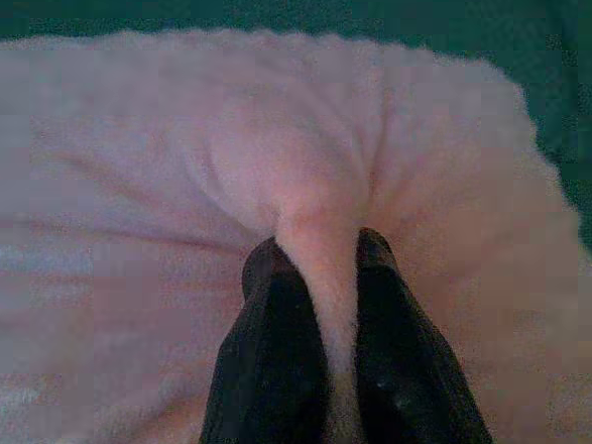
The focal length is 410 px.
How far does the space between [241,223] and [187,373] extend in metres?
0.037

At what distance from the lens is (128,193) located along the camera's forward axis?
0.112 meters

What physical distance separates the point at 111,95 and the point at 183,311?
0.255 ft

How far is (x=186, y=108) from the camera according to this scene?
12.0 cm

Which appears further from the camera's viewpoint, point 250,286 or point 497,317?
point 497,317

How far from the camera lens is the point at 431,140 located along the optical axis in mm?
134

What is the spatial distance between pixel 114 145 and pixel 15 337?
0.186 feet

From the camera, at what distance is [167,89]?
5.08 inches

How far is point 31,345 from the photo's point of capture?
0.090 meters

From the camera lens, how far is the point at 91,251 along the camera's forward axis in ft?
0.343

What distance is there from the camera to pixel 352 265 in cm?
6.9

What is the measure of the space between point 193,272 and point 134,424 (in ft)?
0.120

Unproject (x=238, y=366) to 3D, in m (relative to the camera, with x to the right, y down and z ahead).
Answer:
(-0.008, 0.021, 0.060)

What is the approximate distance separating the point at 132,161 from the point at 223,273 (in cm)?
4.3

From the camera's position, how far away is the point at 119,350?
0.091 m

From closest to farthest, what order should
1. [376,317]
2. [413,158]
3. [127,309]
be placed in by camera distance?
[376,317] → [127,309] → [413,158]

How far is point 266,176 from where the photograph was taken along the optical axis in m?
0.088

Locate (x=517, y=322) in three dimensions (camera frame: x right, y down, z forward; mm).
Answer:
(55, 25, 101)

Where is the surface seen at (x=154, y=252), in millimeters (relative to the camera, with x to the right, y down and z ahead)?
(-37, 8, 105)

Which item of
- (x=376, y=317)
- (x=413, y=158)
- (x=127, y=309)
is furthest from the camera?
(x=413, y=158)

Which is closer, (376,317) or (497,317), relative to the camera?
(376,317)

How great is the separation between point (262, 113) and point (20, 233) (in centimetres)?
7.2

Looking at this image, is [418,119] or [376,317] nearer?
[376,317]
